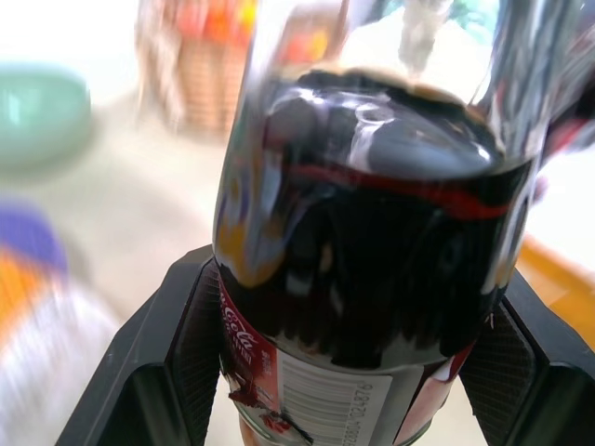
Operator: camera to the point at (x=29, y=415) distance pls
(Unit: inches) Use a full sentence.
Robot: In this image, the depth of the point at (x=29, y=415) is roughly 5.1 inches.
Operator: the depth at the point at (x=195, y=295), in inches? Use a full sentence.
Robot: The scene depth at the point at (x=195, y=295) is 2.7 inches.
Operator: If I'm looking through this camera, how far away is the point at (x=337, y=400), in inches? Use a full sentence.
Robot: Along the camera's viewing axis, the point at (x=337, y=400) is 2.4 inches out.
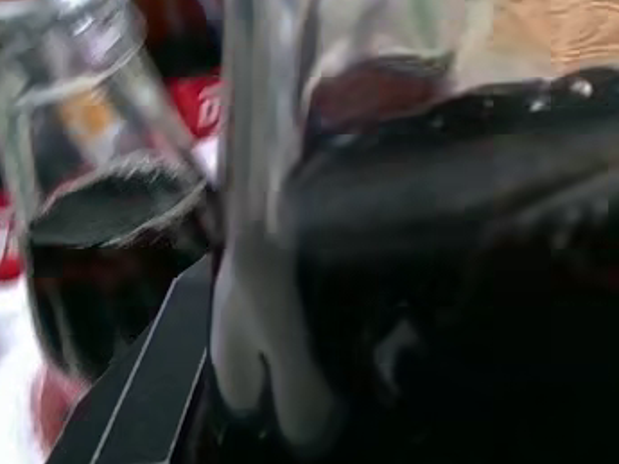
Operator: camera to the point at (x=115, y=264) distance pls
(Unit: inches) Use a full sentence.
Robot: In this image, the depth of the point at (x=115, y=264) is roughly 4.8 inches.
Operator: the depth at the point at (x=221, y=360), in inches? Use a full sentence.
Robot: The scene depth at the point at (x=221, y=360) is 2.5 inches.
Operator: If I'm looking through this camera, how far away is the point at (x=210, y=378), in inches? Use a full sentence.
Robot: Along the camera's viewing axis, the point at (x=210, y=378) is 2.6 inches out.
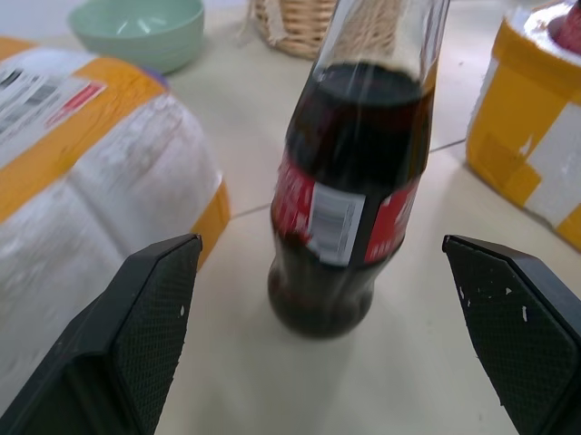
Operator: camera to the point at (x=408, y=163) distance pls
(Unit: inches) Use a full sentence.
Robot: In this image, the depth of the point at (x=408, y=163) is roughly 4.2 inches.
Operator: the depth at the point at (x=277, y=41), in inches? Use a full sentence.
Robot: The scene depth at the point at (x=277, y=41) is 15.4 inches.
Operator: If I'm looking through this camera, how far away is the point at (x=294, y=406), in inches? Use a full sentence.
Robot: Along the camera's viewing axis, the point at (x=294, y=406) is 6.3 inches out.
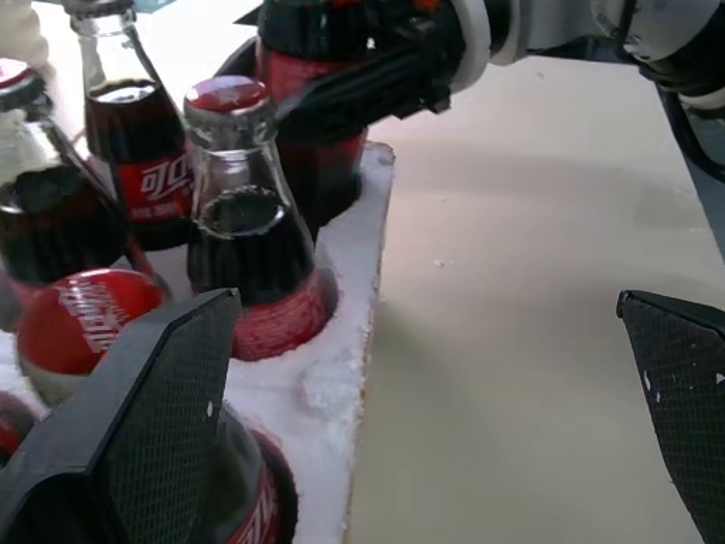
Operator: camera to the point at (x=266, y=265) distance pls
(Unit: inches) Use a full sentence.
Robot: In this image, the depth of the point at (x=266, y=265) is roughly 7.6 inches.
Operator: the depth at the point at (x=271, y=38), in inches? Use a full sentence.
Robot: The scene depth at the point at (x=271, y=38) is 8.7 inches.
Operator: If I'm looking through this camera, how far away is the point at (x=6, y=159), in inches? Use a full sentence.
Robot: Along the camera's viewing axis, the point at (x=6, y=159) is 6.9 inches out.
